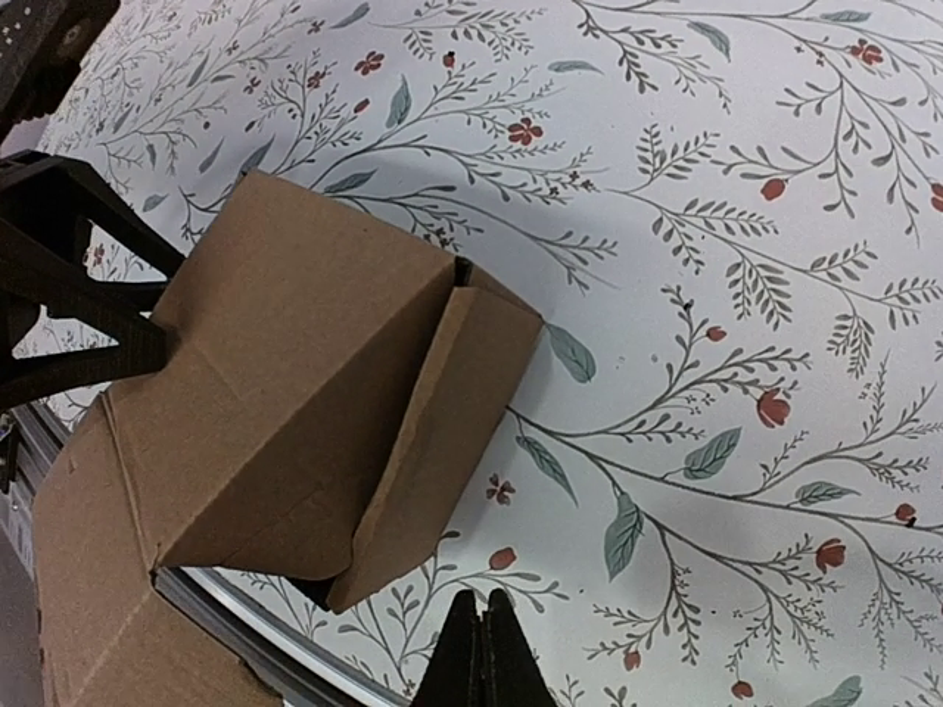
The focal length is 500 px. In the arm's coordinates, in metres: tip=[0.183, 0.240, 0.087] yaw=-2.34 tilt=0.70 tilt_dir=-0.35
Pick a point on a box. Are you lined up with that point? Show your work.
Box: at (305, 441)
Spot straight below the gripper: (553, 541)
Offset right in the picture ≈ -0.039 m
Offset up in the picture ≈ 0.036 m
Picture right, in the arm's axes = (cos(yaw), sin(yaw)) = (cos(-2.34), sin(-2.34)) = (-0.696, -0.718)
Picture up, in the arm's axes = (-sin(yaw), cos(yaw)) = (0.718, -0.696)
Move = offset right * picture right + offset up * picture up = -0.039 * (-0.696, -0.718) + 0.036 * (0.718, -0.696) = (0.053, 0.003) m
New position = tip + move = (0.183, 0.240) + (0.053, 0.003) = (0.236, 0.243) m
Length of the move = sqrt(0.053^2 + 0.003^2) = 0.053 m
Lined up (within 0.02 m)? 0.053 >= 0.02, so no
